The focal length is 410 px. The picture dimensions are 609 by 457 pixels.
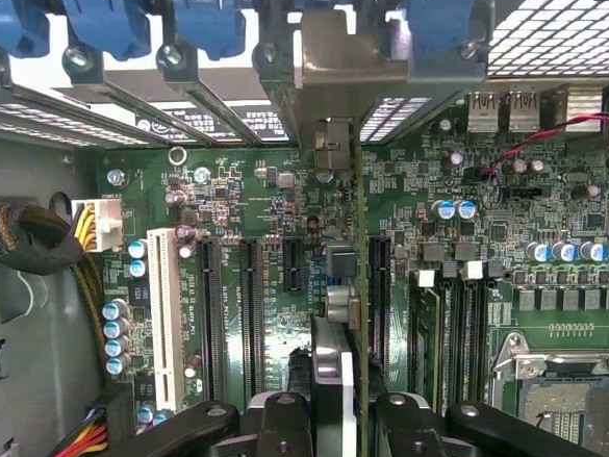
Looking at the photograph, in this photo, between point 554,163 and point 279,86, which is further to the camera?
point 554,163

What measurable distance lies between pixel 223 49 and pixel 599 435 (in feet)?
0.804

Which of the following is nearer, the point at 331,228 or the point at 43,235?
the point at 43,235

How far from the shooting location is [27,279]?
0.156 metres

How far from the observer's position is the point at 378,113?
4.81 inches

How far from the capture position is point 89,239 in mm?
172

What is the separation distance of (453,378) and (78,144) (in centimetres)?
20.3

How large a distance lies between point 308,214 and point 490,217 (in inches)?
3.43

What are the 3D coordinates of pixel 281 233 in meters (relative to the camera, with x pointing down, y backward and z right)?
(0.003, -0.198, -0.011)

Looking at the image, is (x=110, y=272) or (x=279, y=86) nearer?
(x=279, y=86)

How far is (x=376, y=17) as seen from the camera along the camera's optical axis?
0.084m

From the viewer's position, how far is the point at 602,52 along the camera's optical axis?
0.129m

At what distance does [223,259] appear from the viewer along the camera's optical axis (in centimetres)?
19.9

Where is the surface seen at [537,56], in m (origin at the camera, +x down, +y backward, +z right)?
(-0.057, -0.134, 0.077)

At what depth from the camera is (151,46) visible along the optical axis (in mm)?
84

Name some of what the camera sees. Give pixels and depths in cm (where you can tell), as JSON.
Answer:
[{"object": "motherboard", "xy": [260, 286], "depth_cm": 19.9}, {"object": "gpu", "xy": [345, 297]}, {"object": "CPU socket", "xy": [577, 401], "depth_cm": 19.7}]

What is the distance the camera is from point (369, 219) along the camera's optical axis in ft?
0.643

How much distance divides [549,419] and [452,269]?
9.8cm
